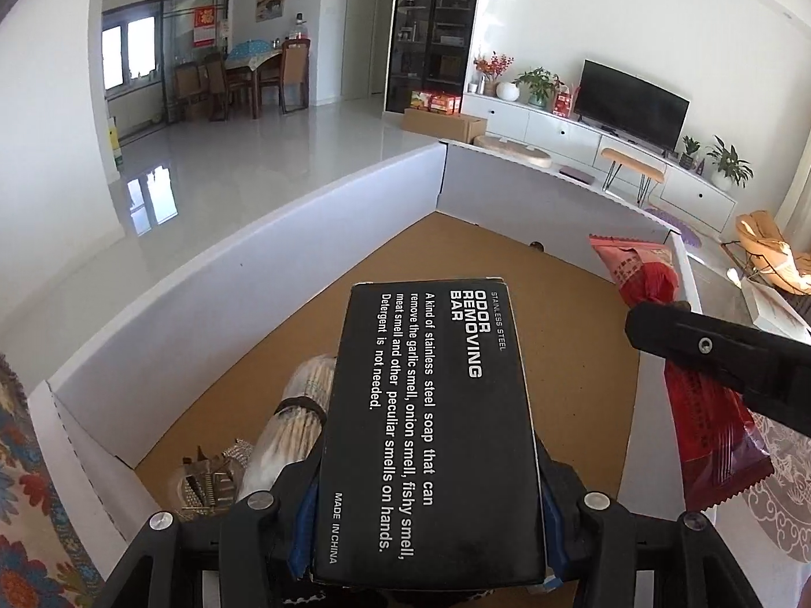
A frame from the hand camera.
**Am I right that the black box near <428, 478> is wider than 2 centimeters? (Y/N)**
Y

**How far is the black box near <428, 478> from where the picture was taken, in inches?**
about 3.4 inches

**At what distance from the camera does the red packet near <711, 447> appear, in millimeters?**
about 93 millimeters

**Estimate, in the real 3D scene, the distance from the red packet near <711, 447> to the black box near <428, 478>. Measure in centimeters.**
about 10.2 centimeters

